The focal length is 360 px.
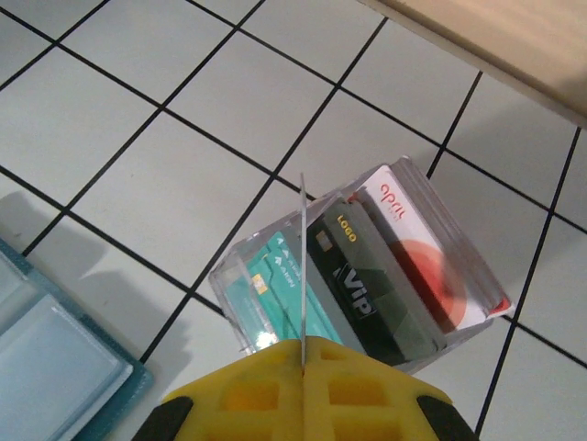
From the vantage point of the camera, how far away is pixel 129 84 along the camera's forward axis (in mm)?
274

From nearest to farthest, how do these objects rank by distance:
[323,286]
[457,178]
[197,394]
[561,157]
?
[197,394], [323,286], [457,178], [561,157]

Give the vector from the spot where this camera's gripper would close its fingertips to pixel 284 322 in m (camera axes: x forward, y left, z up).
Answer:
(0.108, 0.007, -0.020)

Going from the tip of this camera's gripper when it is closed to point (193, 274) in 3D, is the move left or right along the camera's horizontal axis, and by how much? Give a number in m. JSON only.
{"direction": "left", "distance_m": 0.067}

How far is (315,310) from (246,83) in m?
0.194

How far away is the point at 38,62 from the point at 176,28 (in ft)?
0.352

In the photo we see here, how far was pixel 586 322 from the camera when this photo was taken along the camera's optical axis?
0.260 m

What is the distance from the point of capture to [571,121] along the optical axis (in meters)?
0.322

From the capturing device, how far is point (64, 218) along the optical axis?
0.769ft

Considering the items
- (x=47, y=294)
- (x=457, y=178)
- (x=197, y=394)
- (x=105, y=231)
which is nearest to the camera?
(x=197, y=394)

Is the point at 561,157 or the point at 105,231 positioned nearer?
the point at 105,231

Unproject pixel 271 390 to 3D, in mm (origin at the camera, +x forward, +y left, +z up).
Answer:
(69, 4, -32)

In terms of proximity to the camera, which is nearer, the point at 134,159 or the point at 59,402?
the point at 59,402

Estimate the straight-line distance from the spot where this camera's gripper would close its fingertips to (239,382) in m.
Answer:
0.027

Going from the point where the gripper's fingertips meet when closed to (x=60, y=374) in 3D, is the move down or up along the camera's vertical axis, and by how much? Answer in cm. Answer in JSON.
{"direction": "down", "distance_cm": 5.1}

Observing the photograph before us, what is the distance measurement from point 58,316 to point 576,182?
39.6 cm

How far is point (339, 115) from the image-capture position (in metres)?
0.290

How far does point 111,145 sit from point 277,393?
245mm

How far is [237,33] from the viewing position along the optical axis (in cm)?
30.4

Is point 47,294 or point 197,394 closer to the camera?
point 197,394

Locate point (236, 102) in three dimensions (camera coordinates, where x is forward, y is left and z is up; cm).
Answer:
(28.1, 4.4, 9.5)

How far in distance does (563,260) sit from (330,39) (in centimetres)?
26.0

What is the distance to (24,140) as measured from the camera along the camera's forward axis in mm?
248

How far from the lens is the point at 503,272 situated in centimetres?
26.4

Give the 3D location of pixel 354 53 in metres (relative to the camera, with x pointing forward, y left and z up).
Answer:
(0.314, -0.053, 0.148)

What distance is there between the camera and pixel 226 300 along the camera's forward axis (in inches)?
9.03

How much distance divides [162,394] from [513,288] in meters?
0.247
